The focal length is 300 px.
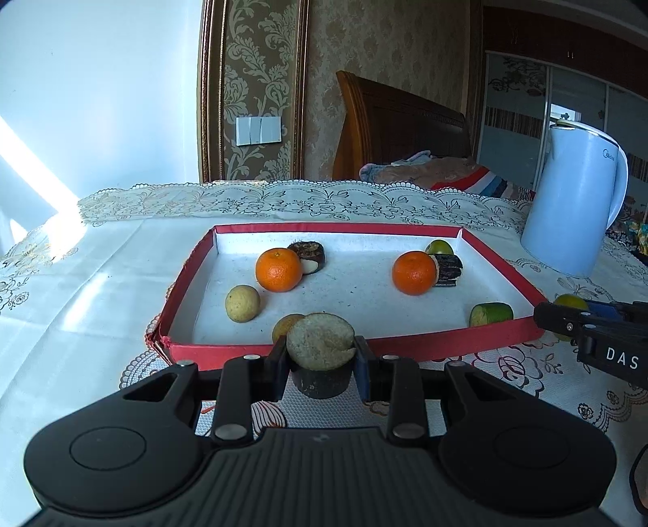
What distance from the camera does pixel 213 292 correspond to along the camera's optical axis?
271 millimetres

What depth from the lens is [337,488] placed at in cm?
4.4

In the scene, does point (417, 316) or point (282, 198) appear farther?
point (282, 198)

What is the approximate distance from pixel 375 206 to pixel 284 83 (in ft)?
2.148

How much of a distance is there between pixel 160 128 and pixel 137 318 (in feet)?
2.251

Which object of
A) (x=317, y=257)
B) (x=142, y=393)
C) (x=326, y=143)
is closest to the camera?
(x=142, y=393)

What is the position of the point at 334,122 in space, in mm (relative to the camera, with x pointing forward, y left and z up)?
(1175, -60, 626)

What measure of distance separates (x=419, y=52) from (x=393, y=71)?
380 mm

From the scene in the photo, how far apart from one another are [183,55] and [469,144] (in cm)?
247.8

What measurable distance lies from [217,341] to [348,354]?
0.413 ft

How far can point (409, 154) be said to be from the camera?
4.853ft

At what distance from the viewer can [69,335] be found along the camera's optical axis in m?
0.193

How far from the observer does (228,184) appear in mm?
591

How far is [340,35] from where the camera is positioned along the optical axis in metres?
0.996

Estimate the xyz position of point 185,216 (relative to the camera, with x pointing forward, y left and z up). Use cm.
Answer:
(43.6, 21.1, 8.4)

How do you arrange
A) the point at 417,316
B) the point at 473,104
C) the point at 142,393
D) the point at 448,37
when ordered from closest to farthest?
the point at 142,393 < the point at 417,316 < the point at 448,37 < the point at 473,104

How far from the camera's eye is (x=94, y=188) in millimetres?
637

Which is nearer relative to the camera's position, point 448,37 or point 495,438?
point 495,438

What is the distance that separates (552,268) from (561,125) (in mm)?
223

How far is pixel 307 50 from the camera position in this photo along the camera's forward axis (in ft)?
2.849

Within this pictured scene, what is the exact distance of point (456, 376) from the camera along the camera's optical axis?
8.4cm

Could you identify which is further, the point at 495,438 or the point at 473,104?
the point at 473,104

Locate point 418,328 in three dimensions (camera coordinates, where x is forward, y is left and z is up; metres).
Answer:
(0.243, -0.083, -0.048)
